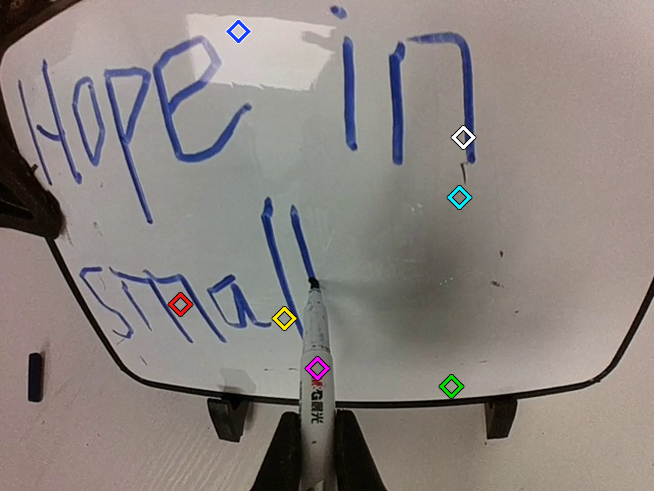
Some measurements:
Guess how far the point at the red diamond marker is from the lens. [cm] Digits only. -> 15.1
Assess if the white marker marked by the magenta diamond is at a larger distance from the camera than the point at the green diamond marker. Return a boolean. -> false
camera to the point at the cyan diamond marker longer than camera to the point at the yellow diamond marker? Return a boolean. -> false
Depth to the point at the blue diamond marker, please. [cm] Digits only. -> 8.8
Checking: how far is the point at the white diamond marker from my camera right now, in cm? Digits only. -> 9.7
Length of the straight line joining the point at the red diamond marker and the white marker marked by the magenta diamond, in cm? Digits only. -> 8.4
